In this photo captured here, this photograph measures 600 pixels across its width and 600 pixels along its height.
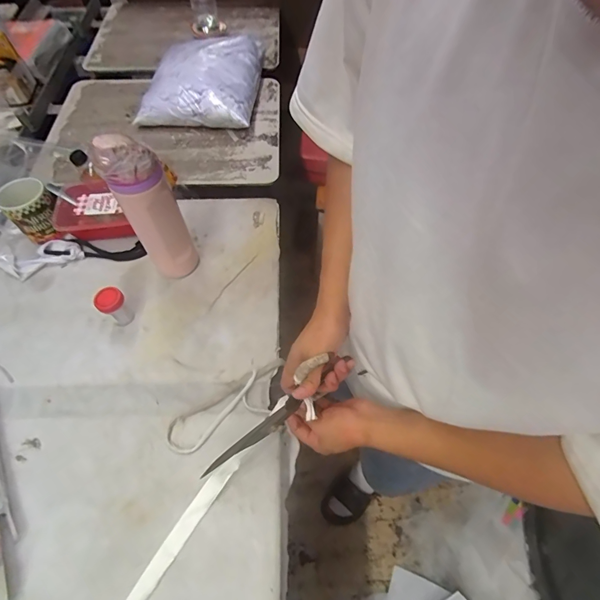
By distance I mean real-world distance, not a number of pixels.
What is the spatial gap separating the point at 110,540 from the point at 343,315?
423 millimetres

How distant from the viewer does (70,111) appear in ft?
3.140

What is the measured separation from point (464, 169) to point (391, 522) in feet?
4.072

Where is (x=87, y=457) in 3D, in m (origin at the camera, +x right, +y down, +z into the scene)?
(-0.309, 0.229, 0.546)

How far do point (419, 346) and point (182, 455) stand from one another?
15.14 inches

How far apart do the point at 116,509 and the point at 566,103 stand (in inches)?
24.52

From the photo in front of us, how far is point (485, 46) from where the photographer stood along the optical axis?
199 millimetres

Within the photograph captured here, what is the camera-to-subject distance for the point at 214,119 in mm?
869

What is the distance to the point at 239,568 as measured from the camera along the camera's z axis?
478 mm

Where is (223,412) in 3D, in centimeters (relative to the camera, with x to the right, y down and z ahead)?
(-11.7, 17.2, 57.3)

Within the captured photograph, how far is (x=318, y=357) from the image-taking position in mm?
434

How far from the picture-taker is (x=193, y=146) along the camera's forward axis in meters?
0.890

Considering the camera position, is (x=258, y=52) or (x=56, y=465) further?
(x=258, y=52)

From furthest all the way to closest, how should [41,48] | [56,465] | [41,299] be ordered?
1. [41,48]
2. [41,299]
3. [56,465]

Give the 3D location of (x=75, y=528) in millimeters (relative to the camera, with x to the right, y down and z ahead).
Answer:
(-298, 303, 498)

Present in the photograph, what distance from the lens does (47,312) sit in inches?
26.09

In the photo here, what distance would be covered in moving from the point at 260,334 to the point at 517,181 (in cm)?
48.4

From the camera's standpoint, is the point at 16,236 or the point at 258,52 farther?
the point at 258,52

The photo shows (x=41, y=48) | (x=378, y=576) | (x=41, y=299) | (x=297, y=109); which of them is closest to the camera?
(x=297, y=109)

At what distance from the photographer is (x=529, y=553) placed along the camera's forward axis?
112.7 centimetres

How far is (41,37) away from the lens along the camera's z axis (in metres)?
1.024

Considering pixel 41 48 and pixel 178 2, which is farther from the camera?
pixel 178 2

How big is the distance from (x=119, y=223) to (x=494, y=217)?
0.655 meters
